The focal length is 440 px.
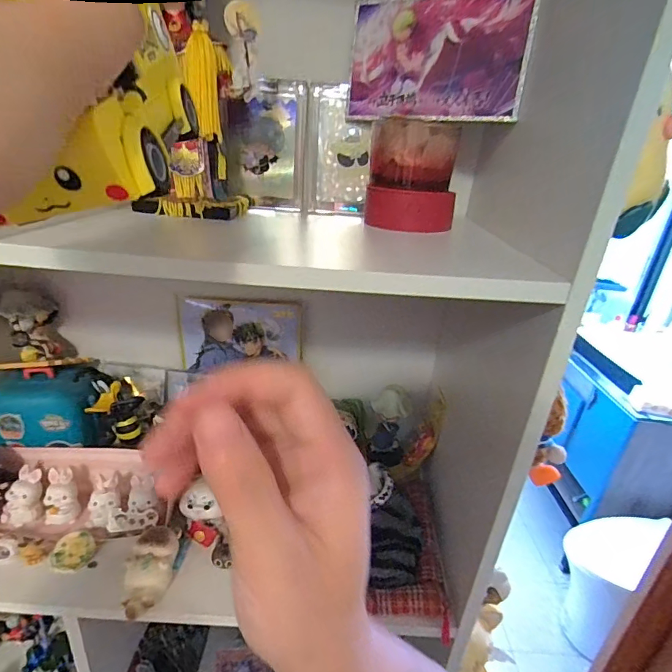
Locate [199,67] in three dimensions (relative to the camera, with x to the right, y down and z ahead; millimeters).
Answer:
(-101, -198, 339)

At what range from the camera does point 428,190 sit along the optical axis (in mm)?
377

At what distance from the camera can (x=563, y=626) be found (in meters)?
1.794

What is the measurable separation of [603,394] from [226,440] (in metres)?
2.240

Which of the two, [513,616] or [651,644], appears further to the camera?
[513,616]

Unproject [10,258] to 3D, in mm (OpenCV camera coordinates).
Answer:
(-169, -40, 235)

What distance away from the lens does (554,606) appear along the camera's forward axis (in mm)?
1840

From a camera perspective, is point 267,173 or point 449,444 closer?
point 267,173

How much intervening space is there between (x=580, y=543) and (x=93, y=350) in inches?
73.16

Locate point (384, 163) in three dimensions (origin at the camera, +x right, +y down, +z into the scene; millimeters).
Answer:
(40, -142, 374)

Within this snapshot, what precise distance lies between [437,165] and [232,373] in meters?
0.291

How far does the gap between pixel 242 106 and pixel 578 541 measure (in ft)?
6.299

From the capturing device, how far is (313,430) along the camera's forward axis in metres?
0.154

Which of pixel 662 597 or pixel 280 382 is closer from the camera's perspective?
pixel 280 382

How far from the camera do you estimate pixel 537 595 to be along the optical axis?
6.161ft

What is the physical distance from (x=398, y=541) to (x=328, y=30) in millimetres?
456

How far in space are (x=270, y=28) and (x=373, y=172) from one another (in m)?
0.159

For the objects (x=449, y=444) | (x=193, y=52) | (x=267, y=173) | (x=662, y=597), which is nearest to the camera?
(x=193, y=52)

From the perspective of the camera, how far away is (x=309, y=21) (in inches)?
15.83

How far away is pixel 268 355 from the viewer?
504mm

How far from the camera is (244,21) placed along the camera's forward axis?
333 millimetres

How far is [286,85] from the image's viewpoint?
0.415 m

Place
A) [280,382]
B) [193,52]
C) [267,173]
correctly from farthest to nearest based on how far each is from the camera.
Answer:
[267,173]
[193,52]
[280,382]
